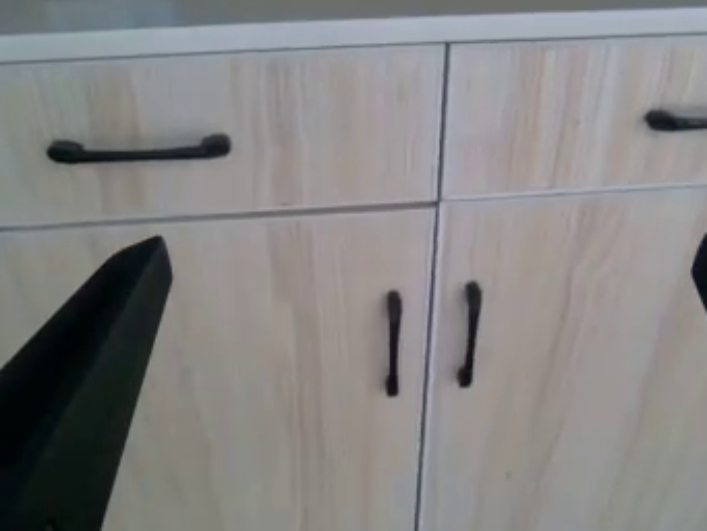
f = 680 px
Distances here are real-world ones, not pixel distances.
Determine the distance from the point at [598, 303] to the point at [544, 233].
11.9 centimetres
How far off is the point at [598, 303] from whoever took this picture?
66.6 centimetres
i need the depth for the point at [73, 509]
8.2 centimetres
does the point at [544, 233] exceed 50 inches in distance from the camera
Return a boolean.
false
